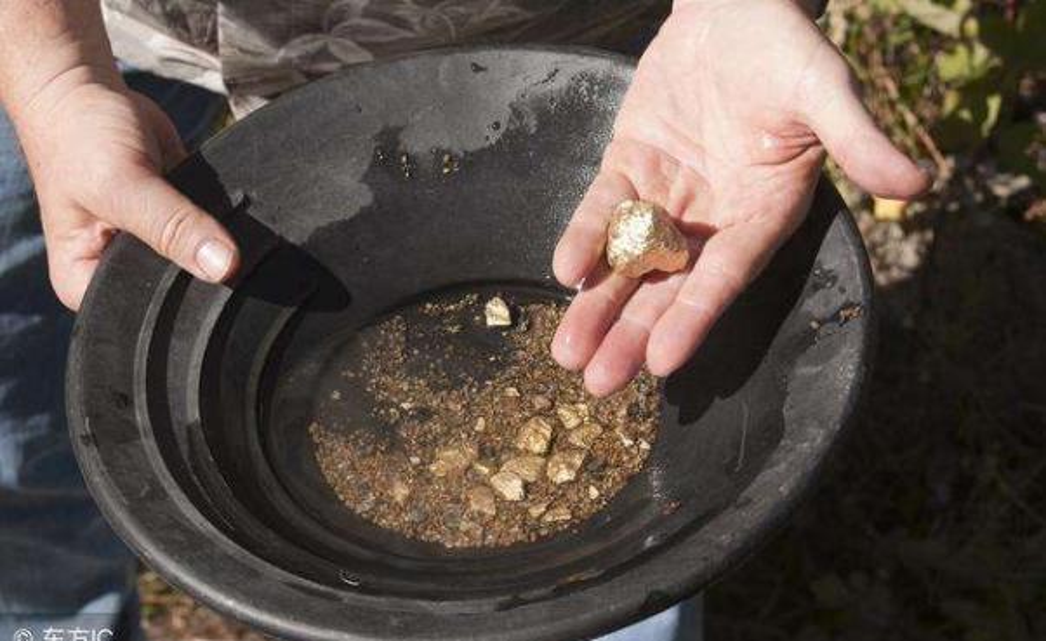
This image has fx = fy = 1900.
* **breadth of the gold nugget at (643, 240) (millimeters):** 32
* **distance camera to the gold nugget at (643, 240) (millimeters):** 795
